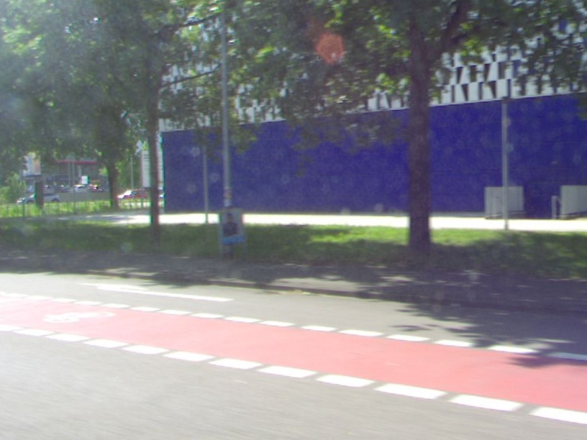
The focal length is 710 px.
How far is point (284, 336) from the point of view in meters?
8.59

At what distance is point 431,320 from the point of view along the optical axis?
9.57 meters

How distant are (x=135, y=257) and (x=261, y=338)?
12728 mm

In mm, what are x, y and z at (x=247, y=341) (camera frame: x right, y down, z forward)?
(-495, 1346, 8514)

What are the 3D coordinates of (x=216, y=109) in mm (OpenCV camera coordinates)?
(-2352, -3410, 23654)

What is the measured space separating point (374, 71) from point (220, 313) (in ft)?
25.2

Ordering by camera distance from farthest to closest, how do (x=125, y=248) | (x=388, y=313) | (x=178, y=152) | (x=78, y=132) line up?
(x=178, y=152), (x=78, y=132), (x=125, y=248), (x=388, y=313)

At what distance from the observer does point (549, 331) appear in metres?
8.43

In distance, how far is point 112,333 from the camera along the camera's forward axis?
9.29 m

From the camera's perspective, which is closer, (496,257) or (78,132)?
(496,257)

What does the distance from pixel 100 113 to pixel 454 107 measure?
15.0 meters

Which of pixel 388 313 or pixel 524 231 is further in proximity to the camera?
pixel 524 231

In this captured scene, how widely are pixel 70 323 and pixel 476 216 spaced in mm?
21330

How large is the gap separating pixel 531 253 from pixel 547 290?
4987 millimetres

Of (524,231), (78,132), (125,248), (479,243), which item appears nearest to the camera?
(479,243)

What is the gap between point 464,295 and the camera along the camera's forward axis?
36.7 feet

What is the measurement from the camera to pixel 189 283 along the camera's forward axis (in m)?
15.2

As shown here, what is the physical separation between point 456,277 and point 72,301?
668cm

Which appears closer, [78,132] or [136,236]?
[136,236]

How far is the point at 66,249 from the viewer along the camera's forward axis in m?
24.0

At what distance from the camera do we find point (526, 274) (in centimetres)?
1351

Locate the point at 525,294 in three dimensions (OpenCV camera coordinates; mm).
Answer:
(3757, 1183, 11097)

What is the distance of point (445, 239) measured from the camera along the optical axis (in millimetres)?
20575
